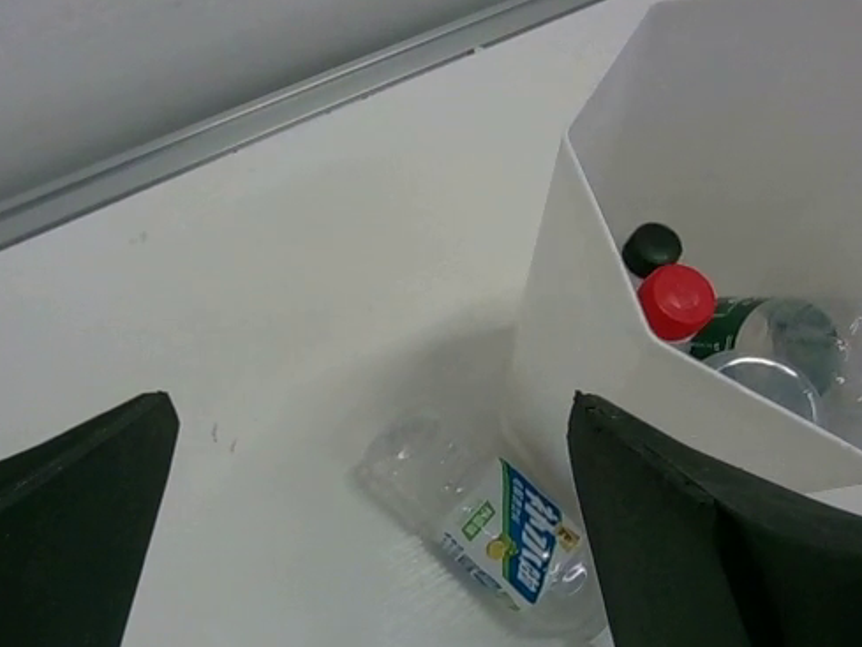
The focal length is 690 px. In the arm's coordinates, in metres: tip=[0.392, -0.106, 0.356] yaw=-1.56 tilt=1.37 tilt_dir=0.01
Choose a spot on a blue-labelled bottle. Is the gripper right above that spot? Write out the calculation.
Blue-labelled bottle: pixel (505, 535)
Where the gripper would land: (368, 602)
Offset right in the image ≈ 0.081 m
Offset up in the image ≈ 0.030 m
Image right, in the arm's axes = (cos(yaw), sin(yaw)) = (cos(-1.56), sin(-1.56)) = (0.011, -1.000)
Image up, in the arm's axes = (-sin(yaw), cos(yaw)) = (1.000, 0.011)
Move = offset right × image right + offset up × image up = 0.081 × (0.011, -1.000) + 0.030 × (1.000, 0.011) = (0.031, -0.081) m
Target = tip + move = (0.392, -0.106) + (0.031, -0.081) = (0.423, -0.187) m
Distance to move = √(0.031² + (-0.081)²) = 0.087 m
Lined up (within 0.02 m)? 0.087 ≥ 0.02, so no
